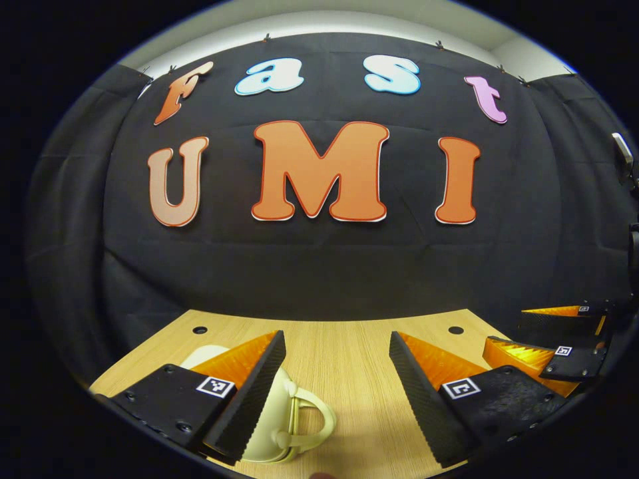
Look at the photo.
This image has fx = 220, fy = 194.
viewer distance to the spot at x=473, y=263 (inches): 23
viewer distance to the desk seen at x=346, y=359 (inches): 19
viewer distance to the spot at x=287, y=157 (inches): 21
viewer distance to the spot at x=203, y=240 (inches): 25
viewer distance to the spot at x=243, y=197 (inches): 23
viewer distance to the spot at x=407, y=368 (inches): 4
